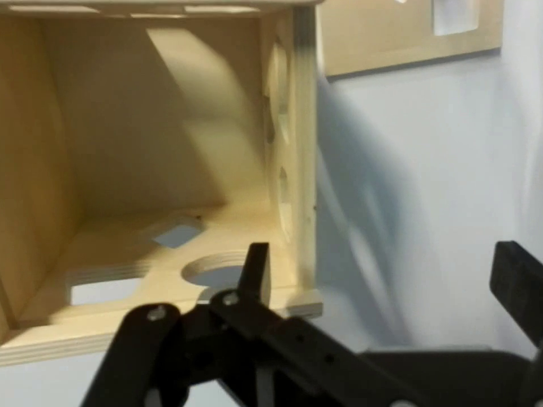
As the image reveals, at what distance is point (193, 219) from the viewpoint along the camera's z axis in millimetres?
261

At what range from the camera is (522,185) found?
1.098 feet

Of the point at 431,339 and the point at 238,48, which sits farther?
the point at 431,339

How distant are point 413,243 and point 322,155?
115 mm

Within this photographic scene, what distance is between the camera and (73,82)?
241 millimetres

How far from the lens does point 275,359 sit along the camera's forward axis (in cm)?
8.9

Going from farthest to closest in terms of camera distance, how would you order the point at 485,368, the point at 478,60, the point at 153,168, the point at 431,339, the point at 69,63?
the point at 431,339, the point at 478,60, the point at 153,168, the point at 69,63, the point at 485,368

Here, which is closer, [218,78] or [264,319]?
[264,319]

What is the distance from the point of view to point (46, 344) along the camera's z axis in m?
0.17

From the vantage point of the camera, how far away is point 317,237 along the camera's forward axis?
1.072 ft

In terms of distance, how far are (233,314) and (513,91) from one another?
29.6 cm

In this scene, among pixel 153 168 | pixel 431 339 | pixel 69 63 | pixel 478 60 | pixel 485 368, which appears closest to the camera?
pixel 485 368

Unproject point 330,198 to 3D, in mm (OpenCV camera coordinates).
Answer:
(45, -4, 315)

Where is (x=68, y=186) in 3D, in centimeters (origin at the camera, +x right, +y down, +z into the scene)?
(-11.5, -1.0, 24.7)

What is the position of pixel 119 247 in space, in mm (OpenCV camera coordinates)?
(-83, 24, 236)

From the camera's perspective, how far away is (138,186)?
0.869 feet

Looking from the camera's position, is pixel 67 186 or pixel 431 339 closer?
pixel 67 186

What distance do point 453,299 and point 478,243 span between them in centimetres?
5.9

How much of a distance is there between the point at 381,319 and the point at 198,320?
290 mm

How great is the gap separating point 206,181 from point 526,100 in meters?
0.25

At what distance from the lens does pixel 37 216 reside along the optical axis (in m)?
0.21

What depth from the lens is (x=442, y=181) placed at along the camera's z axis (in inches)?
12.70

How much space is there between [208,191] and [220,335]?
0.557 ft
